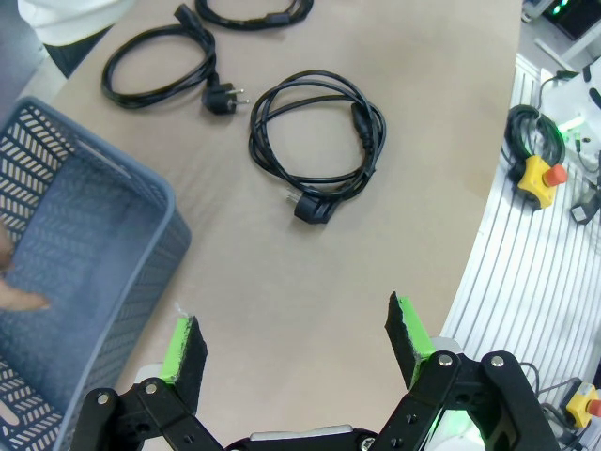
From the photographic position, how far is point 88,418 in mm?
74

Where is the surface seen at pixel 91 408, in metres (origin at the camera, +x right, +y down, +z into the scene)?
(-0.063, 0.053, 0.079)

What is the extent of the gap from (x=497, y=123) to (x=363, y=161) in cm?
24.3

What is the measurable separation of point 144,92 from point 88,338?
0.310m

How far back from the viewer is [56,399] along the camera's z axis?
0.300 m

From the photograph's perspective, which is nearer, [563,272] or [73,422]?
[73,422]

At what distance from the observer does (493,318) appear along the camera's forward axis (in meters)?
0.531

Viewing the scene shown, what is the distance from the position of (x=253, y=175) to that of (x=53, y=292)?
0.282 metres

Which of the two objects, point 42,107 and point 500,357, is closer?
point 500,357

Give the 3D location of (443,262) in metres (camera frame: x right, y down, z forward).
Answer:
(0.172, 0.038, 0.386)

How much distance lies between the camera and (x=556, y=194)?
59.7 centimetres

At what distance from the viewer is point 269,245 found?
1.204ft

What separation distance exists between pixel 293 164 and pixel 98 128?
0.843 feet

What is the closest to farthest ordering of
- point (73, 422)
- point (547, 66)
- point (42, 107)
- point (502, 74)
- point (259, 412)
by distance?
1. point (73, 422)
2. point (42, 107)
3. point (259, 412)
4. point (502, 74)
5. point (547, 66)

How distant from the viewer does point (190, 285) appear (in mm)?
350

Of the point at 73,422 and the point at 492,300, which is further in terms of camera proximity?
the point at 492,300

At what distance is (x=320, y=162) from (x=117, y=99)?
0.269 meters

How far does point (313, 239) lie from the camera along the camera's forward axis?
374 mm

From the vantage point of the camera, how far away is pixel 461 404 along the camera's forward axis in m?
0.091

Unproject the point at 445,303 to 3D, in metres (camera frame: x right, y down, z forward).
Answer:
(0.173, 0.088, 0.377)

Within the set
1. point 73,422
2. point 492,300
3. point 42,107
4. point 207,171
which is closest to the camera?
point 73,422

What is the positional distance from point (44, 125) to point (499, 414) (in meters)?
0.420

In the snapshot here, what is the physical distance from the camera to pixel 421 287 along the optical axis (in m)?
0.378
